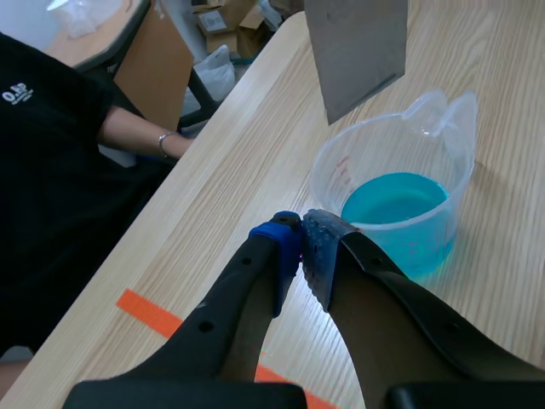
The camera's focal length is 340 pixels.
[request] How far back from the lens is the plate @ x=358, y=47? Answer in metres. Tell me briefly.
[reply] From the lens, the plate @ x=358, y=47 is about 0.132 metres away.
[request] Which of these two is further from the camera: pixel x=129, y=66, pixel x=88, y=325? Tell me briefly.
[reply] Of the two, pixel x=129, y=66 and pixel x=88, y=325, the farther is pixel x=129, y=66.
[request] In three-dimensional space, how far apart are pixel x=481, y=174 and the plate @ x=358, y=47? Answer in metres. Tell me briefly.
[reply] The straight-line distance between pixel x=481, y=174 and the plate @ x=358, y=47 is 0.192 metres.
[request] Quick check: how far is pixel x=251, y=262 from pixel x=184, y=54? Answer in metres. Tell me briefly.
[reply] The actual distance between pixel x=251, y=262 and pixel x=184, y=54 is close to 1.613 metres.
